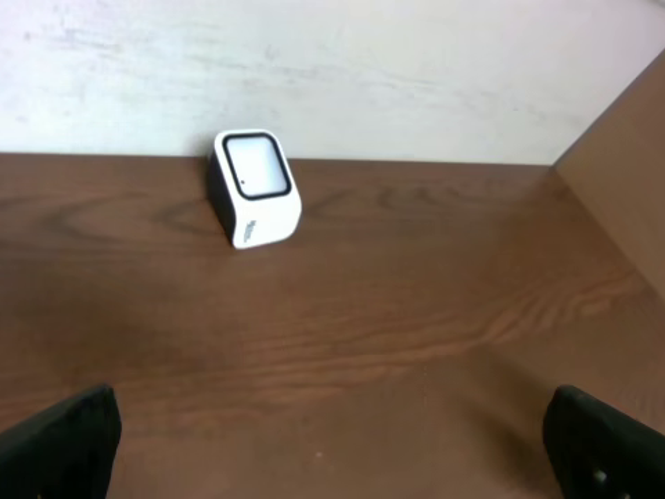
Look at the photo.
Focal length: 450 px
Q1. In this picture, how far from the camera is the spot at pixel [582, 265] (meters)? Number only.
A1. 0.846

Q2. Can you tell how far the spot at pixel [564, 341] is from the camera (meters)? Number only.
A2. 0.689

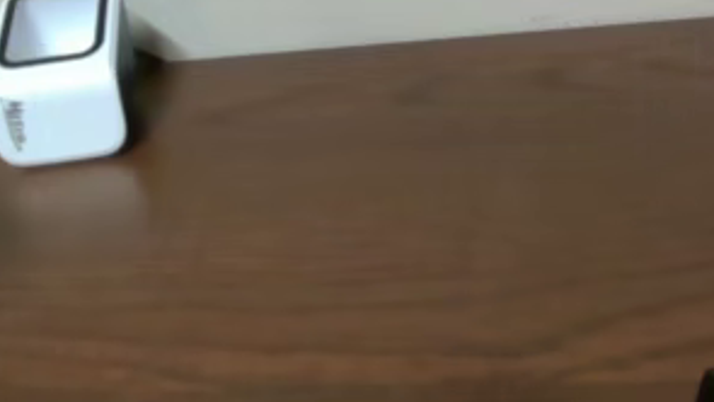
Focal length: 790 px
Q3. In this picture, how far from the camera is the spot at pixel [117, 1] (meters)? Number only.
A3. 0.493

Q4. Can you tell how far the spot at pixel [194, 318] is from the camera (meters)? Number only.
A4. 0.357

